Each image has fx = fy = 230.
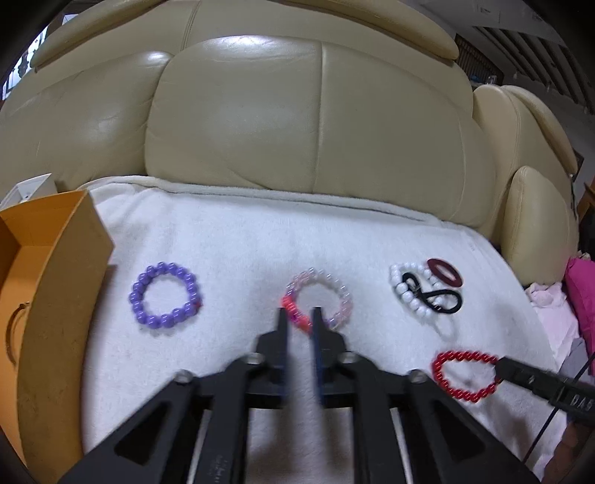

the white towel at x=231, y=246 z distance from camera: 19.4 cm.
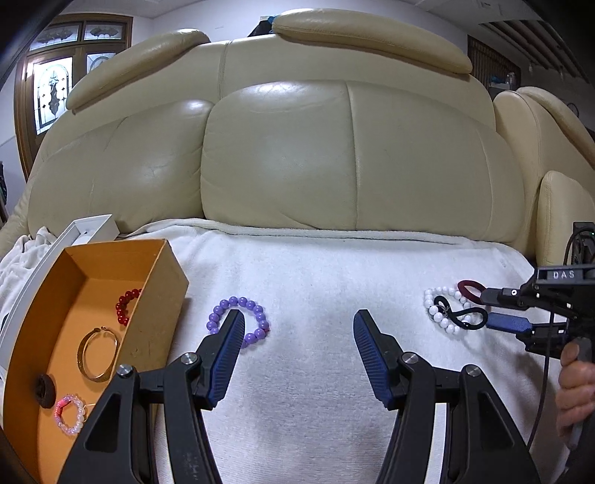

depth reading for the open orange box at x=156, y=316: 15.5 cm.
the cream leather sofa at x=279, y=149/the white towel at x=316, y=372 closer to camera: The white towel.
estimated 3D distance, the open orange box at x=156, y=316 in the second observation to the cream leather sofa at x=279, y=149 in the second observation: 26.3 cm.
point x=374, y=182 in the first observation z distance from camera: 27.8 cm.
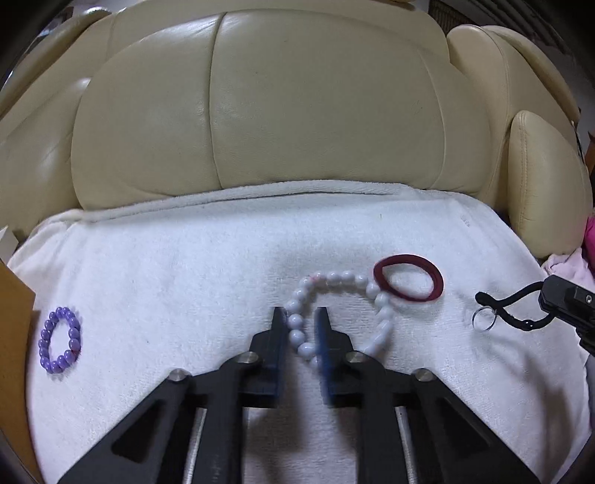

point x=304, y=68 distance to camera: 17.1 cm.
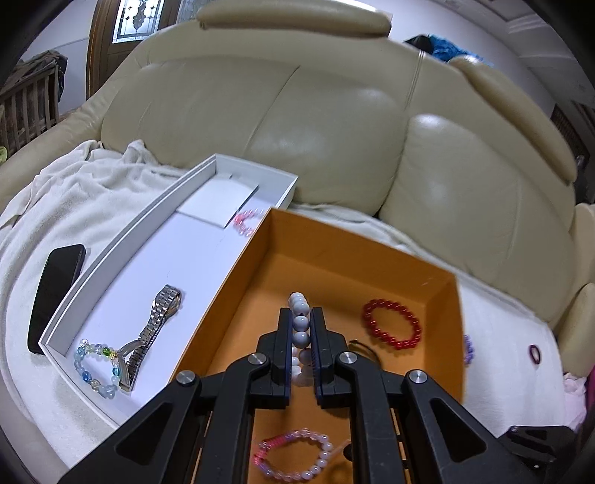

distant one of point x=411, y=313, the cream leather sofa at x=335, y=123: The cream leather sofa at x=335, y=123.
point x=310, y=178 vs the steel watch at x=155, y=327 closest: The steel watch at x=155, y=327.
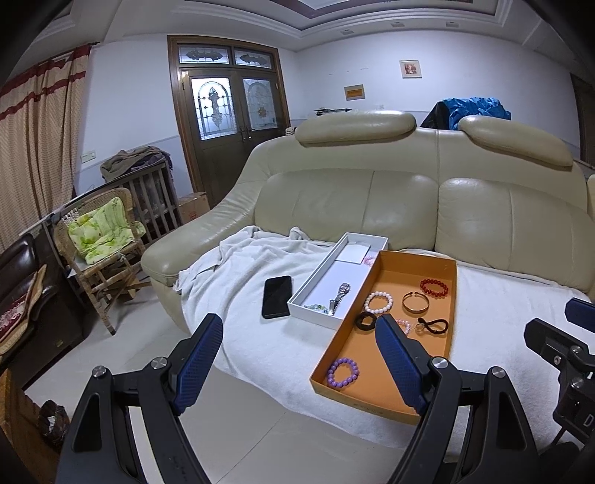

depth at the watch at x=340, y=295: 50.8 cm.
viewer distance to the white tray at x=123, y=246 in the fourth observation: 18.5 cm.
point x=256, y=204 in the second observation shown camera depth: 31.8 cm.
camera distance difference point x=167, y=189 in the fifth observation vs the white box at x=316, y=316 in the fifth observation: 128.5 cm.
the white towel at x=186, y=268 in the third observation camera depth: 14.9 cm.
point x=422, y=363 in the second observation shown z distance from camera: 6.9 cm.
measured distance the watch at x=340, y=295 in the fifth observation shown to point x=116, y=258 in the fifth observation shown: 126.1 cm.
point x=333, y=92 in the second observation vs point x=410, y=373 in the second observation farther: Point x=333, y=92 in the second observation.
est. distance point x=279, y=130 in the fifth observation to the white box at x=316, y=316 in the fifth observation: 404.8 cm.
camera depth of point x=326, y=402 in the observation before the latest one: 6.7 cm.
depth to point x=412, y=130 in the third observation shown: 21.2 cm.
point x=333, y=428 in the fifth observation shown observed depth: 56.8 cm.
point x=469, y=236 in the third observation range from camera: 19.0 cm.
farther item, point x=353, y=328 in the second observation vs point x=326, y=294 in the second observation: Point x=326, y=294 in the second observation.
